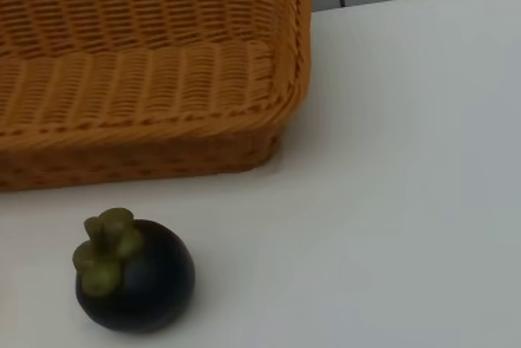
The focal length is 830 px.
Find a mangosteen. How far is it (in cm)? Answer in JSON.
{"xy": [133, 265], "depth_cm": 44.3}
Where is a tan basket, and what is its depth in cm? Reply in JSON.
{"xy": [137, 71], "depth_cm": 64.3}
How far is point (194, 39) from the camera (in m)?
0.66
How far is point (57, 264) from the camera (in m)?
0.52
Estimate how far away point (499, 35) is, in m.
0.65
